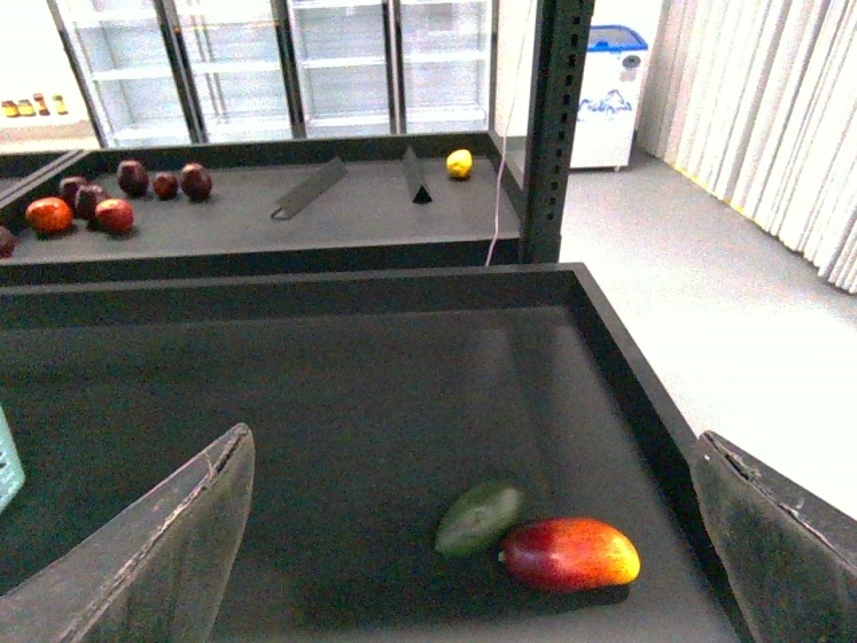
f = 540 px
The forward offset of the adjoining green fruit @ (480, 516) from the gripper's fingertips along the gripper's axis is 0.268 meters.
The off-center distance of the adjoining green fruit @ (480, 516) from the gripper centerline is 0.039 meters to the right.
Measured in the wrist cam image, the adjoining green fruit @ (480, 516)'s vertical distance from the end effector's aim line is 0.334 meters down.
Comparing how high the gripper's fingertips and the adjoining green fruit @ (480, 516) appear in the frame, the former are higher.
